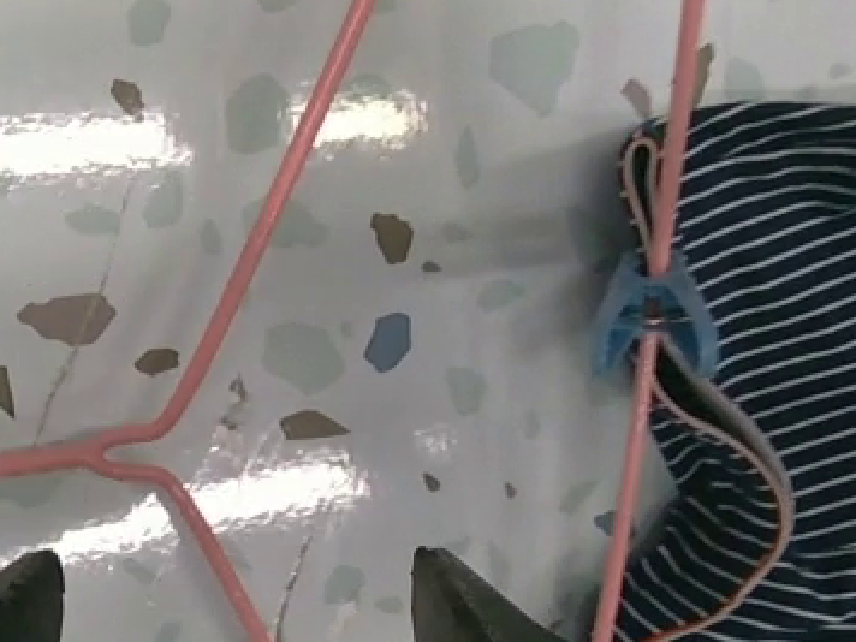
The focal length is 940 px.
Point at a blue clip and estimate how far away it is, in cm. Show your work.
Position in the image: (643, 304)
Edge pixels: (597, 316), (710, 316)
Size in the image = 710 - 597 = 113 px
Actual size ≈ 2.6 cm
Depth = focal length · actual size / size in the image = 940 · 2.6 / 113 = 21.6 cm
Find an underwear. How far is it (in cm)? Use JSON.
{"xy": [818, 587], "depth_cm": 27.1}
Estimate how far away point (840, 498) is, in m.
0.276
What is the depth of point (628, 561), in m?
0.277
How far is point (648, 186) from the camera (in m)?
0.235
